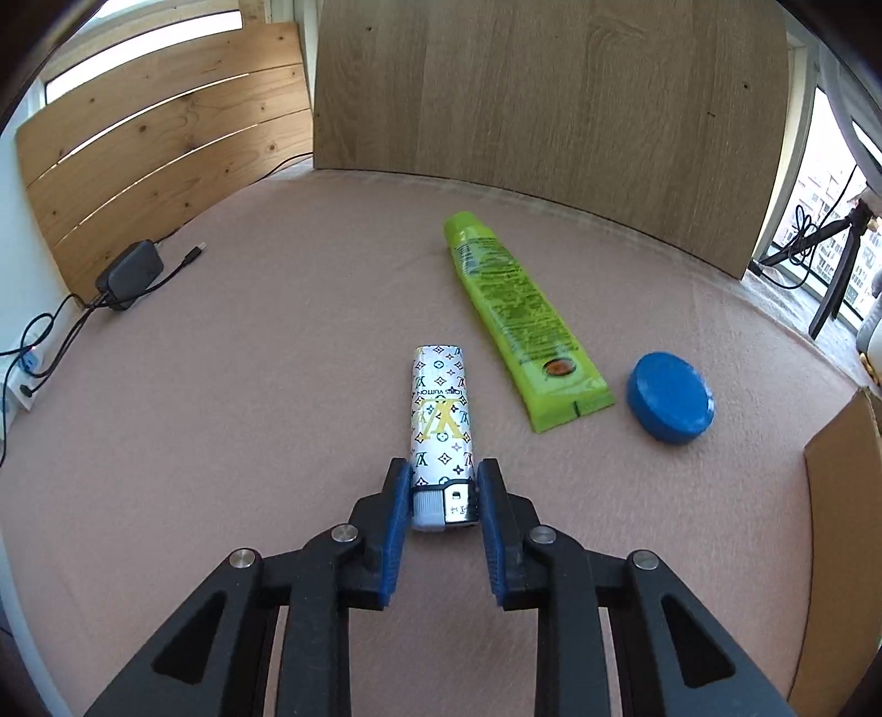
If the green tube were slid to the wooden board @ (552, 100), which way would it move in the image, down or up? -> Up.
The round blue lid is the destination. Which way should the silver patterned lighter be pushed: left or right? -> Right.
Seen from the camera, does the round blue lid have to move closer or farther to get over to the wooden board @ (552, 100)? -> Farther.
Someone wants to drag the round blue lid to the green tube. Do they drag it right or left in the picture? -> Left.
